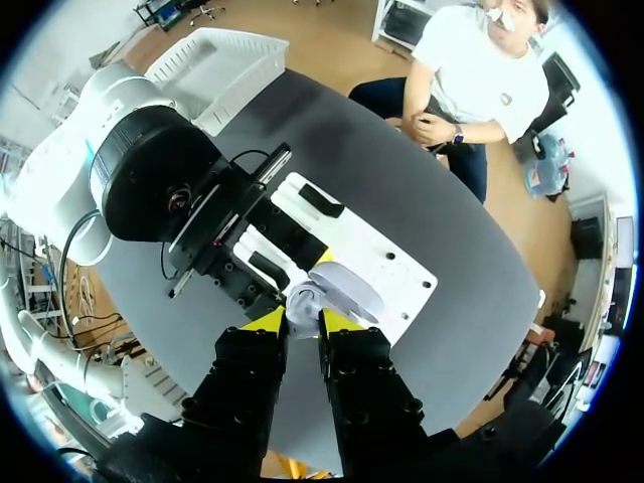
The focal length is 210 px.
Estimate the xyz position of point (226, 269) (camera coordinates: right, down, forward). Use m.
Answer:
(-0.053, 0.022, 0.128)

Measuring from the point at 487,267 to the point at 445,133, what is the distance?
39.0cm

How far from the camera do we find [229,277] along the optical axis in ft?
0.421

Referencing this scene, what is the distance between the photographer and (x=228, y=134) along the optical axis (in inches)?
13.57

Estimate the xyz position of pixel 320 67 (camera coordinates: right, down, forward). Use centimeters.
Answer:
(7.4, -122.7, 121.2)

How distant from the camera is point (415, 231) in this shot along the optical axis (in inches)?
12.39

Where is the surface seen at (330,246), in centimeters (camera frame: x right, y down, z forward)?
(2.9, 1.6, 31.0)

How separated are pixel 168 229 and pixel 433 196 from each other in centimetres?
36.9

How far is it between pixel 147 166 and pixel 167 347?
41.5 centimetres

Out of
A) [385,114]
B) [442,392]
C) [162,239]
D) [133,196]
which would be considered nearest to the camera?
[133,196]

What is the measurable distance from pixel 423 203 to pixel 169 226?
34.8 cm

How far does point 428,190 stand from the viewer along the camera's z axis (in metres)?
0.321

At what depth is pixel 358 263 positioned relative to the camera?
30.7 cm

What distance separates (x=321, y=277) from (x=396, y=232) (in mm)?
248

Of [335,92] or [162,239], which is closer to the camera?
[162,239]

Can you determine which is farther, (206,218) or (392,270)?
(392,270)

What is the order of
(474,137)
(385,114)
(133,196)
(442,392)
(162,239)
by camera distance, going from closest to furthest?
(133,196), (162,239), (442,392), (474,137), (385,114)

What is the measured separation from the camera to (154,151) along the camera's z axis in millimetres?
64

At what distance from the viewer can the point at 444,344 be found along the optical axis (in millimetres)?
292

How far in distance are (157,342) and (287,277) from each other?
0.326m

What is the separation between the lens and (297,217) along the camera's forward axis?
1.036 feet

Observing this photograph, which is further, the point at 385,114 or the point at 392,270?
the point at 385,114

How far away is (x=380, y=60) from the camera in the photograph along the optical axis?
1.206m
